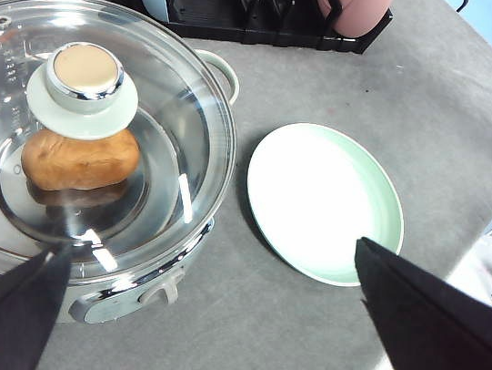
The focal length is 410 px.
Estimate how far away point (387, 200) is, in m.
0.527
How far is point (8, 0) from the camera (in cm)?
33.4
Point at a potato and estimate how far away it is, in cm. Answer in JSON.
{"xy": [58, 162], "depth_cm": 33.2}
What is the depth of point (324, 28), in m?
0.645
